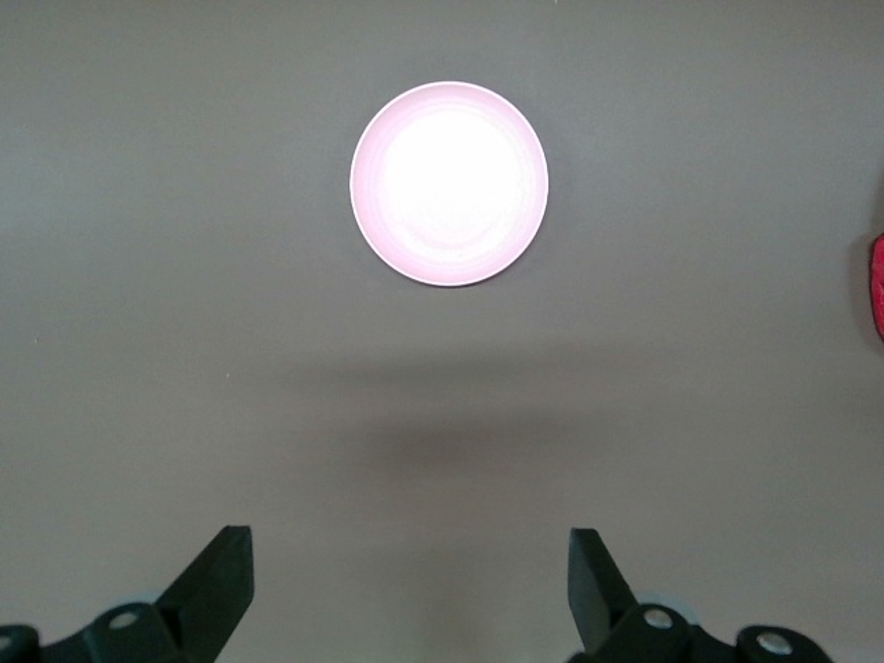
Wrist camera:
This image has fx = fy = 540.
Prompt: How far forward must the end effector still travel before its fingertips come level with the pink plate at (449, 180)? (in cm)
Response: 40.3 centimetres.

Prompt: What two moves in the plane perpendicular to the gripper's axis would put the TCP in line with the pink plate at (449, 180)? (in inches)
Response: 0.5 inches right and 7.4 inches up.

